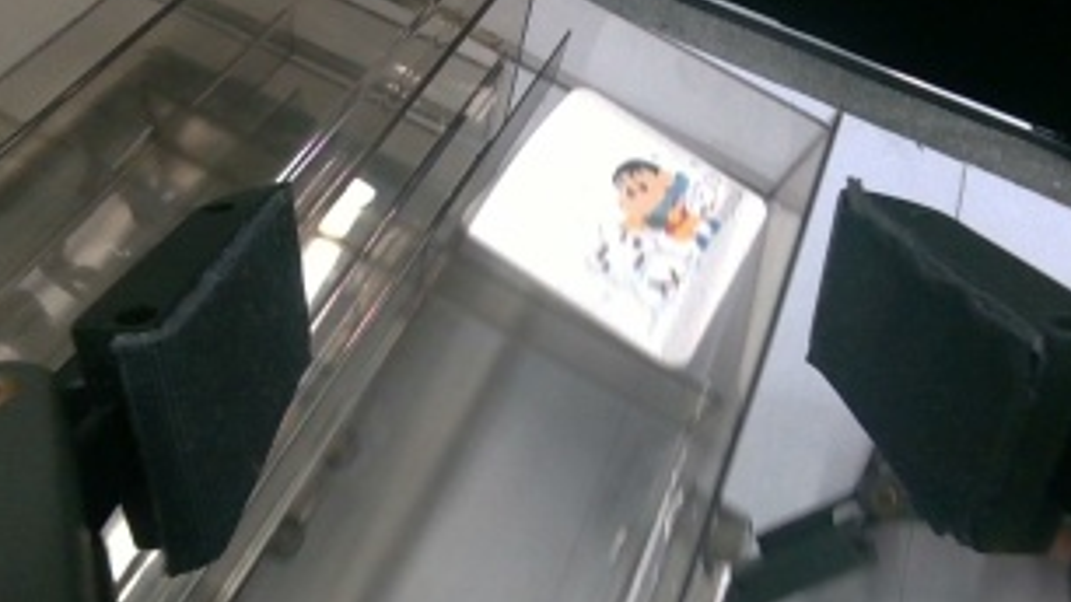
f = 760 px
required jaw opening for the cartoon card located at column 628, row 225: 5.8 centimeters
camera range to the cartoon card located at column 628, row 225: 17.6 centimeters
